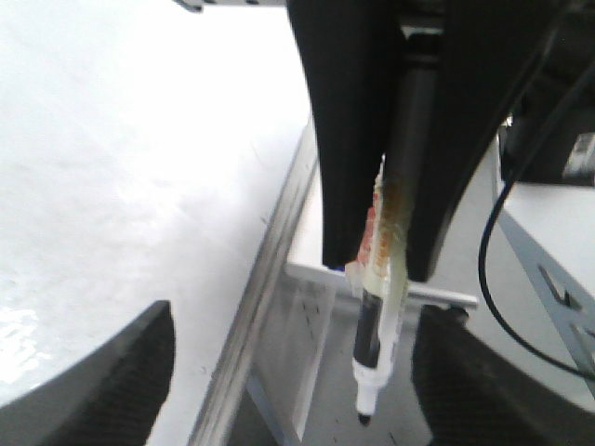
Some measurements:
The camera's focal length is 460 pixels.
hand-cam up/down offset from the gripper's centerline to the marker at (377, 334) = down by 2.8 cm
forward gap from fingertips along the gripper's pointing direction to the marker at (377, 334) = 3.8 cm
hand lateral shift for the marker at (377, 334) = right by 2.9 cm
